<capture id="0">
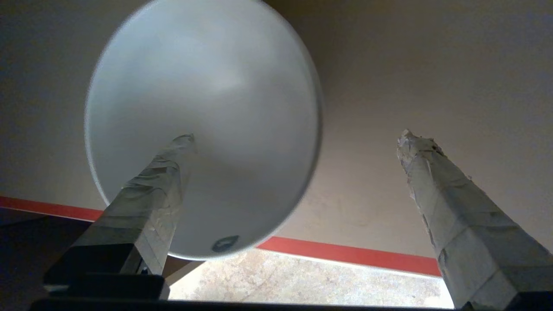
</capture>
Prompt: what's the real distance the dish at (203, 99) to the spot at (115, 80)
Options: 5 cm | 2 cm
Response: 5 cm

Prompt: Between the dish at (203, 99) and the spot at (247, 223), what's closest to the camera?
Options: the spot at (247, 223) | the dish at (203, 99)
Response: the spot at (247, 223)

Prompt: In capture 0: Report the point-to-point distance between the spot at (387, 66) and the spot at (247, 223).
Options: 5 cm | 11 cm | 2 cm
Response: 11 cm

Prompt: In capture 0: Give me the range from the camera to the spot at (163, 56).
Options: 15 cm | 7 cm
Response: 15 cm

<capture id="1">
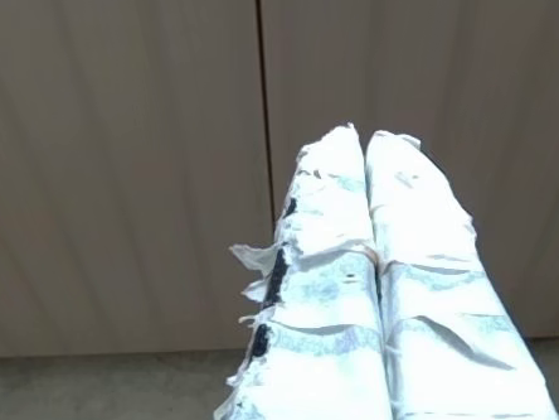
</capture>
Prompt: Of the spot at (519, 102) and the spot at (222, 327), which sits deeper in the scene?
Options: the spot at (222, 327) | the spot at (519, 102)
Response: the spot at (222, 327)

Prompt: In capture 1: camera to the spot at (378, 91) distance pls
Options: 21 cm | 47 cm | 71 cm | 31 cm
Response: 47 cm

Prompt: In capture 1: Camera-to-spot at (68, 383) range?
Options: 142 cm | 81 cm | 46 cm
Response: 81 cm

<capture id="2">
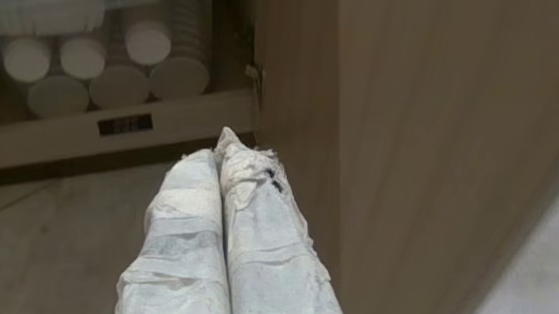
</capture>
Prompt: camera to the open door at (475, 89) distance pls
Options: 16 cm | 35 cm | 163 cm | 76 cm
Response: 35 cm

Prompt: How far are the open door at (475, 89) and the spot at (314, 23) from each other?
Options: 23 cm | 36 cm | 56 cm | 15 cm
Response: 23 cm

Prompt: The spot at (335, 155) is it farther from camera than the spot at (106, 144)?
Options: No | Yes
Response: No

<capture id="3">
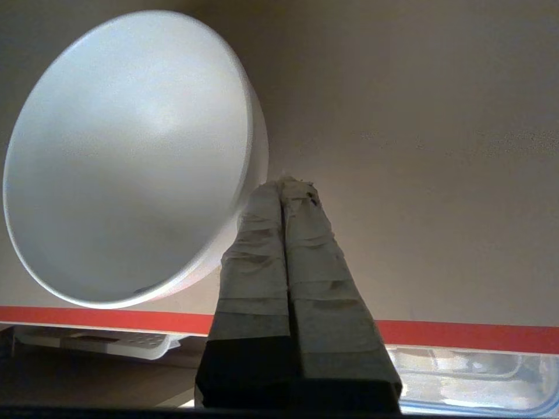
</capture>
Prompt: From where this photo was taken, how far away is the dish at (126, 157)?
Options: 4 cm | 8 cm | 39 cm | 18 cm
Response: 18 cm

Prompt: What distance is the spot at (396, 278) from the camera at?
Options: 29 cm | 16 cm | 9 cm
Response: 16 cm

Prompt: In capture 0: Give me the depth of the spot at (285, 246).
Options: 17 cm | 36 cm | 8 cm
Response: 17 cm

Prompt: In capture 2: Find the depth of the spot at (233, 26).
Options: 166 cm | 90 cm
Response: 90 cm

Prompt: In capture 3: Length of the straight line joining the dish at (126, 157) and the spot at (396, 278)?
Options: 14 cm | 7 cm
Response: 14 cm

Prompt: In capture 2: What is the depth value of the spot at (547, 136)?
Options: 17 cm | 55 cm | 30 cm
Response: 30 cm

